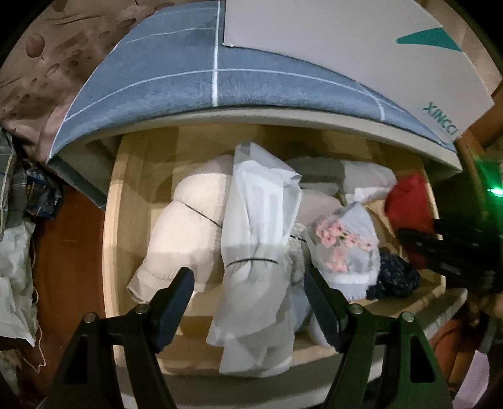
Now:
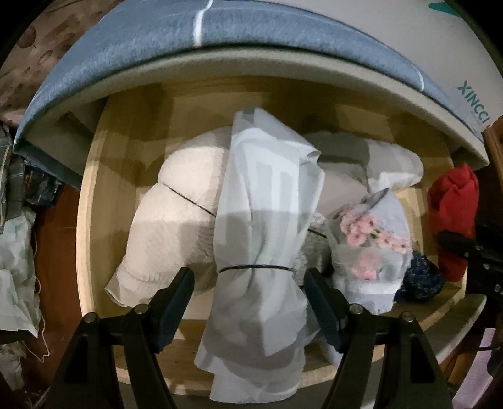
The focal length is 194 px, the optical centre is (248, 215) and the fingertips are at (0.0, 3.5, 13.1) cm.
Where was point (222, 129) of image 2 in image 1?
[224, 157]
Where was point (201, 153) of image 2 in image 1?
[210, 178]
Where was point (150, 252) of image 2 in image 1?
[170, 255]
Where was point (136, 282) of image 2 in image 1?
[156, 280]
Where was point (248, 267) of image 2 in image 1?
[248, 260]
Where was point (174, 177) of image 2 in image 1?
[188, 196]
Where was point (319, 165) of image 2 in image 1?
[300, 186]
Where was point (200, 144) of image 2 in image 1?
[209, 170]
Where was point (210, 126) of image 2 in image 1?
[211, 152]
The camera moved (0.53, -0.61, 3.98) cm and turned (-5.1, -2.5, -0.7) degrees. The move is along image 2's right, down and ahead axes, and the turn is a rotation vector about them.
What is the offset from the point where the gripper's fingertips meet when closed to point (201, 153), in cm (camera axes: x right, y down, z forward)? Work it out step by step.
Match in image 1: (210, 178)
Lens distortion: small
Without the rotation = (210, 178) rotated by (5.1, 2.5, 0.7) degrees = (219, 160)
Shift in x = 219 - 201 = 18 px
Pixels from centre = 219 - 248 = -29 px
Depth = (focal length * move right - pixels from centre * move ahead) / shift = (194 * 0.53 - (-29) * 3.98) / 18 = (102.82 - (-115.42)) / 18 = 218.24 / 18 = 12.1 cm
Right of the camera ~ -3.1 cm
Down from the camera ~ -4.1 cm
Offset = (right, down, depth) - fingertips = (-3.1, -4.1, 12.1) - (0.0, 3.5, 13.1) = (-3.1, -7.6, -1.0) cm
Between the fingers? no
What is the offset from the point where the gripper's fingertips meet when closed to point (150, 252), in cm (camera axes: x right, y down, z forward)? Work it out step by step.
Match in image 1: (170, 255)
Lens distortion: too large to triangulate
Estimated depth ~ 11.3 cm
Right of the camera ~ -6.3 cm
Down from the camera ~ 2.4 cm
Offset = (right, down, depth) - fingertips = (-6.3, 2.4, 11.3) - (0.0, 3.5, 13.1) = (-6.3, -1.1, -1.8) cm
Between the fingers? no
